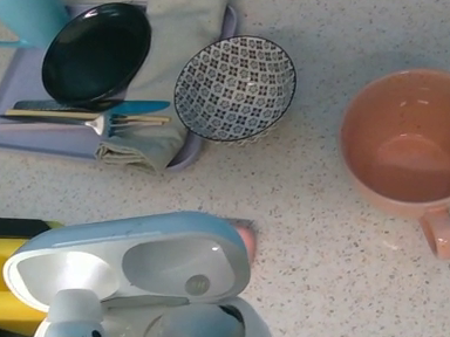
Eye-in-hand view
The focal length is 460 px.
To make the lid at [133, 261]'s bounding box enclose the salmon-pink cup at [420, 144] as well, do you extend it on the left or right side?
Right

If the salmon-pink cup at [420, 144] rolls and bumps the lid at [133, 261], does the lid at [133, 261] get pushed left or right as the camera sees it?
Left

